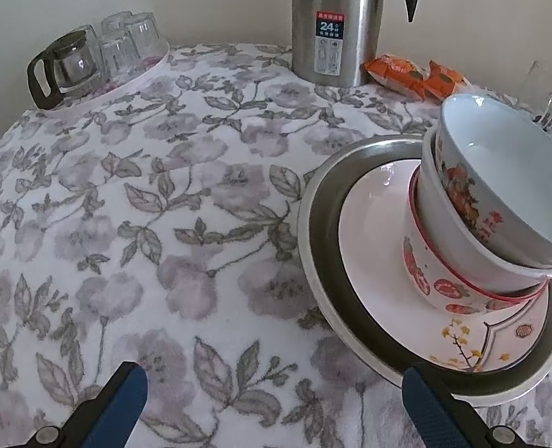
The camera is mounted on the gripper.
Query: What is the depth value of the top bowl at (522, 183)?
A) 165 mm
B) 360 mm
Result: A)
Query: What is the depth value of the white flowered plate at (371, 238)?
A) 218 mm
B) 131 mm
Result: A)
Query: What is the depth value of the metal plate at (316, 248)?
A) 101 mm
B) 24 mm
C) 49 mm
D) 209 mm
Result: D)
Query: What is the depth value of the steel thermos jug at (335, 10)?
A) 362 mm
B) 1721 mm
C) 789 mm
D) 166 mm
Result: A)
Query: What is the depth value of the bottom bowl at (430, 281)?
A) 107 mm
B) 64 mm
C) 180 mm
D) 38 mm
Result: C)
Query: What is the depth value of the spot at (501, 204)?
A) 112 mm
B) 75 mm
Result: A)
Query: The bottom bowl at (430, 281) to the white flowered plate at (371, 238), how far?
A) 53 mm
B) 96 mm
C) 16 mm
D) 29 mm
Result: A)
